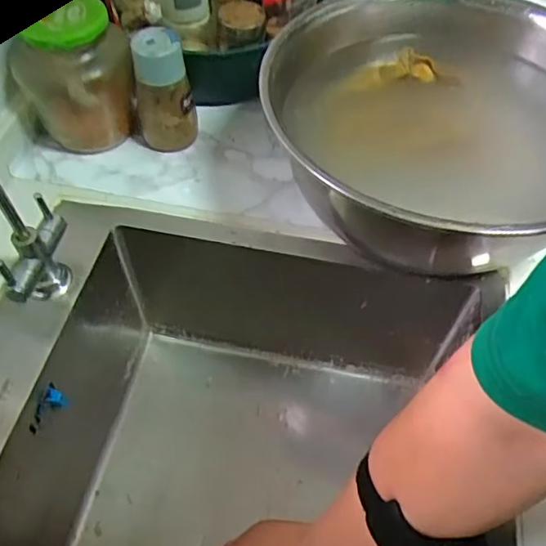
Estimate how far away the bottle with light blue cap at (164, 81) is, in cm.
59.4
